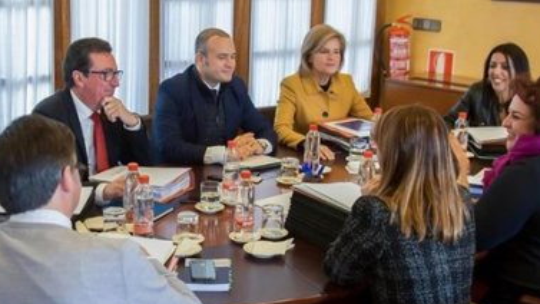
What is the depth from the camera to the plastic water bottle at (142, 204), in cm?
239.6
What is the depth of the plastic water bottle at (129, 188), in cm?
247.5
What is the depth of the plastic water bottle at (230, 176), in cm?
289.5
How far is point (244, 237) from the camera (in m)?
2.318
